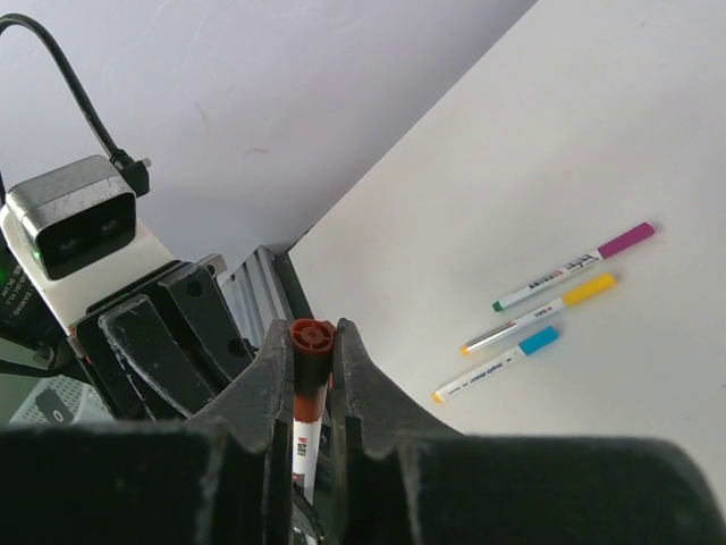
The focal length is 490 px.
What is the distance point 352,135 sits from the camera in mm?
747

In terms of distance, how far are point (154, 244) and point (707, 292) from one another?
0.37m

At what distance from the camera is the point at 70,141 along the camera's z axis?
2.018 feet

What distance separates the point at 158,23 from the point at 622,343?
0.60 meters

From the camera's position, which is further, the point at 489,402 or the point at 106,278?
the point at 489,402

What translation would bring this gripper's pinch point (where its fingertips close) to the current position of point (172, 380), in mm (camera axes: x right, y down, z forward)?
(-66, 29, 51)

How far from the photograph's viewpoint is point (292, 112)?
27.44 inches

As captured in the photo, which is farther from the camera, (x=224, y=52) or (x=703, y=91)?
(x=224, y=52)

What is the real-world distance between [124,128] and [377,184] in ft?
1.16

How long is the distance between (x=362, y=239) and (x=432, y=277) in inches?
5.63

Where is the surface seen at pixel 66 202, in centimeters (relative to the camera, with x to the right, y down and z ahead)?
(-11.3, -2.7, 17.7)

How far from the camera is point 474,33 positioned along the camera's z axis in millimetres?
709

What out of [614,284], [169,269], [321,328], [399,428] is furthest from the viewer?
[614,284]

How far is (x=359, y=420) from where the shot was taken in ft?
0.25

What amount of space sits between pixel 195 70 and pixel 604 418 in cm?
59.6

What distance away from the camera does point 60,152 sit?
0.62m

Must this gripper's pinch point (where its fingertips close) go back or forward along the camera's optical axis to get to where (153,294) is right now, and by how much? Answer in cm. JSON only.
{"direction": "forward", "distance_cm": 6.6}

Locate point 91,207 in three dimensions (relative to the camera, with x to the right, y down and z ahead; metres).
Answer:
(-0.106, -0.025, 0.181)

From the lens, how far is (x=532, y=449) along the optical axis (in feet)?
0.11

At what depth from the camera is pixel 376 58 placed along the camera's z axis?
687 millimetres

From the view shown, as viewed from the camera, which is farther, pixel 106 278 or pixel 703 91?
pixel 703 91

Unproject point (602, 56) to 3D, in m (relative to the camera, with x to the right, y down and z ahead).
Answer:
(0.252, -0.229, 0.537)

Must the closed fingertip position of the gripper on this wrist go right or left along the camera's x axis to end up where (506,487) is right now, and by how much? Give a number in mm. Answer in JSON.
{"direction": "right", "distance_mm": 24}

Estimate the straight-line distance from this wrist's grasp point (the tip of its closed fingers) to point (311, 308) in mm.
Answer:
504

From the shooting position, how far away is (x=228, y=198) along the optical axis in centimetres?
74.8

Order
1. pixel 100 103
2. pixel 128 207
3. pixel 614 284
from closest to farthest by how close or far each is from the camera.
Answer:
pixel 128 207 → pixel 614 284 → pixel 100 103

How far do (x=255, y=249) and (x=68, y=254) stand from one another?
0.63m
